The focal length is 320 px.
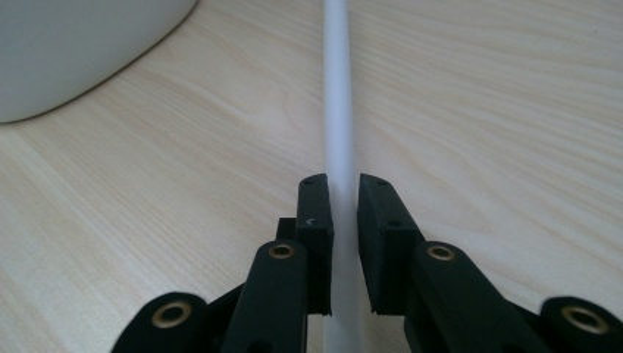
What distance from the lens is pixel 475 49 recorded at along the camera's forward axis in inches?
7.19

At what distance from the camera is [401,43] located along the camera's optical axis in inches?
7.45

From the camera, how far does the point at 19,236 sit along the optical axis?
5.65 inches

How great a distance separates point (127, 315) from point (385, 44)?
0.188 m

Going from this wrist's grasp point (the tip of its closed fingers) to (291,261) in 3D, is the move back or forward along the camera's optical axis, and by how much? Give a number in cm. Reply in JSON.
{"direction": "back", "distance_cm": 4.6}

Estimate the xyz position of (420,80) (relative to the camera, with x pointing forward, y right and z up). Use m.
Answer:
(0.174, 0.060, 0.052)

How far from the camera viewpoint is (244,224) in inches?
5.46

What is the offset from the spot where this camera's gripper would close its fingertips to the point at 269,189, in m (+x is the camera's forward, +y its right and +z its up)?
(0.034, -0.028, 0.001)

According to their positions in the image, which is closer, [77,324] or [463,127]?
[77,324]

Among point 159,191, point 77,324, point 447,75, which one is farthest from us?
point 447,75

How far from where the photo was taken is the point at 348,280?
0.089m

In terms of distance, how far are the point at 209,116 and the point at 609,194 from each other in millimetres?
189

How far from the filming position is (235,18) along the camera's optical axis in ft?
0.696

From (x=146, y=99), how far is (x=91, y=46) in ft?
0.121

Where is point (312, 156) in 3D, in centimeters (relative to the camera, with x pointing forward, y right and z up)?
(15.4, 0.1, 0.9)

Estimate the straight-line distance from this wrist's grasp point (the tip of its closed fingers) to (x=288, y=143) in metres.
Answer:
0.055

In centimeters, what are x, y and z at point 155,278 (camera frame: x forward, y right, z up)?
(12.9, -6.3, -4.2)

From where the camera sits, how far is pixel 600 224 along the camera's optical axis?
0.129 metres

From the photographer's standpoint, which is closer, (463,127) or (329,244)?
(329,244)

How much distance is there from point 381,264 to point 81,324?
0.121 metres

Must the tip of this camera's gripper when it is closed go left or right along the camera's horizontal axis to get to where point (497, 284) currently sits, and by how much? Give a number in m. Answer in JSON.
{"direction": "right", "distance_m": 0.062}

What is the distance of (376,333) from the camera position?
102 mm

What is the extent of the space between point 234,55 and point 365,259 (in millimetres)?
157

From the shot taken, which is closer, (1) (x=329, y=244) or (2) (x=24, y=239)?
(1) (x=329, y=244)

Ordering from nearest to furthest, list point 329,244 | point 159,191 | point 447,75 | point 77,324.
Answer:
point 329,244 → point 77,324 → point 159,191 → point 447,75

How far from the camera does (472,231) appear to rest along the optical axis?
0.131 meters

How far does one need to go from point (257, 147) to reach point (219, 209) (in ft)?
0.118
